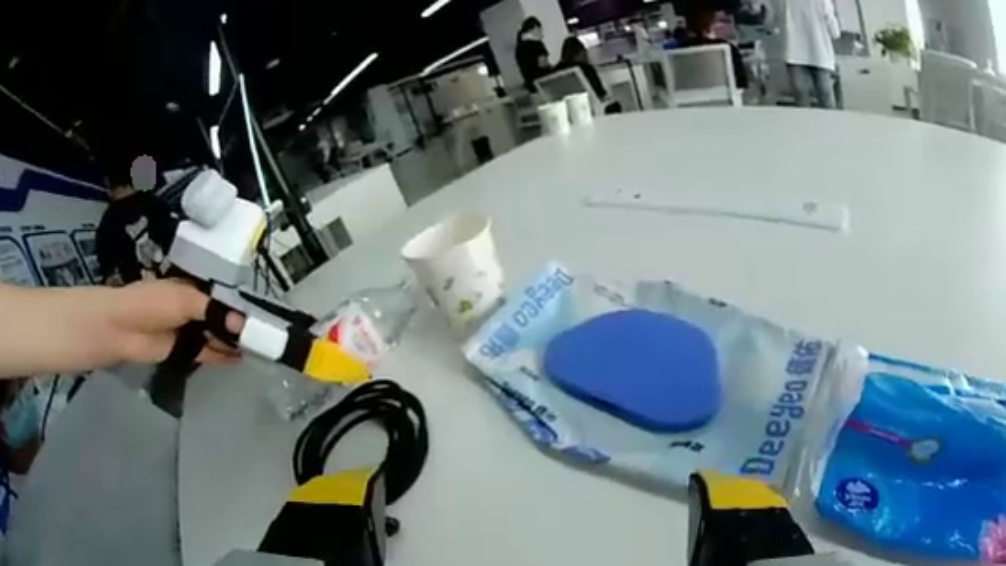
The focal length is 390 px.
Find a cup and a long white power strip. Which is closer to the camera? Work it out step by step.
Cup: pixel (450, 258), depth ≈ 24.5 cm
Long white power strip: pixel (817, 215), depth ≈ 28.1 cm
Depths: 24.5 < 28.1
Closer: cup
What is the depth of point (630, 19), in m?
2.602
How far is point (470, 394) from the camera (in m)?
0.247
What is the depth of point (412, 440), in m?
0.215
